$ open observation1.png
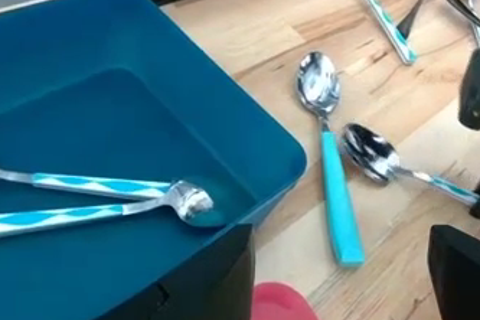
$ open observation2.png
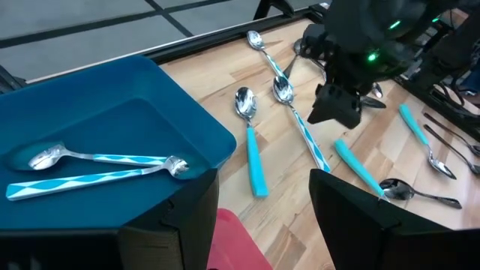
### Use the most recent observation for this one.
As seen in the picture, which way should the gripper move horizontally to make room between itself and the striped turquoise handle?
left

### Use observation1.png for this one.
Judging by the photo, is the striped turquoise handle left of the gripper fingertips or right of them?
left

